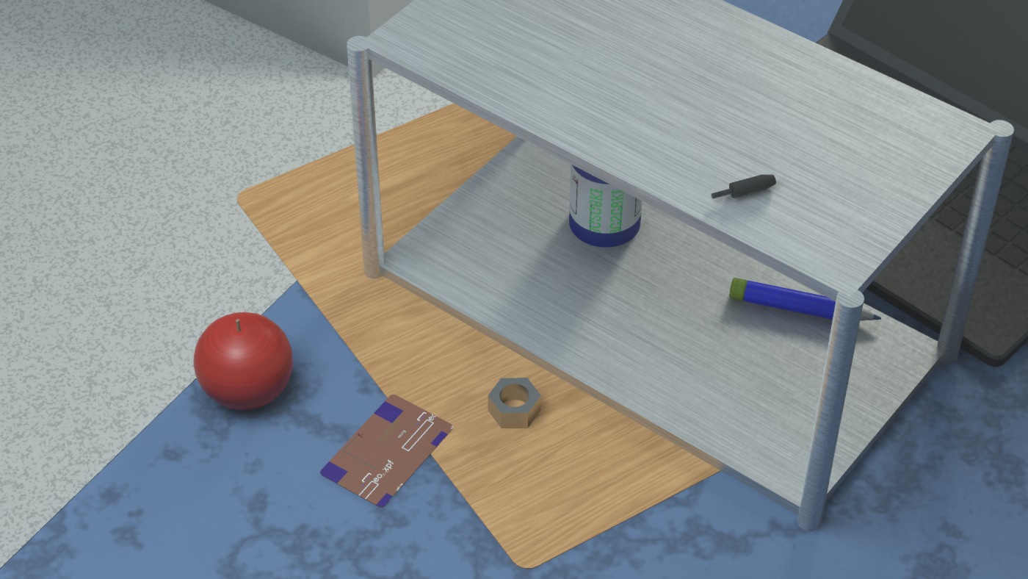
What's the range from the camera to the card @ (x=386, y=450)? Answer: roughly 4.5 feet
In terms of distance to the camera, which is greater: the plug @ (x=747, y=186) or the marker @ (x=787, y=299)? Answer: the marker
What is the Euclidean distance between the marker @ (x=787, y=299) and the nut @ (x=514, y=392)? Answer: roughly 0.7 feet
